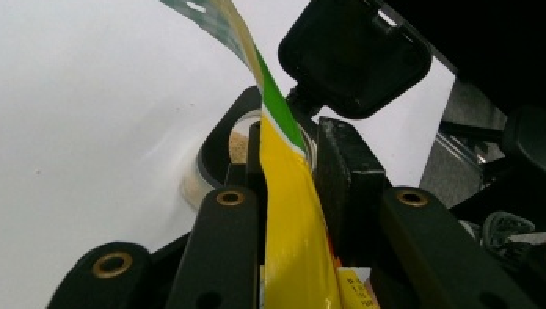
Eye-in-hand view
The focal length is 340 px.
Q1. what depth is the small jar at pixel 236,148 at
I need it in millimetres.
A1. 202mm

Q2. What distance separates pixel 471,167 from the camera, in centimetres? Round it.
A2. 138cm

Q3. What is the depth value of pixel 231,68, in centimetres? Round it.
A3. 31cm

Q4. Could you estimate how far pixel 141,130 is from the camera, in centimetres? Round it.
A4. 26cm

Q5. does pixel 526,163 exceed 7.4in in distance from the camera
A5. yes

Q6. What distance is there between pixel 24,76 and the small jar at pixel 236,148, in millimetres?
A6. 171mm

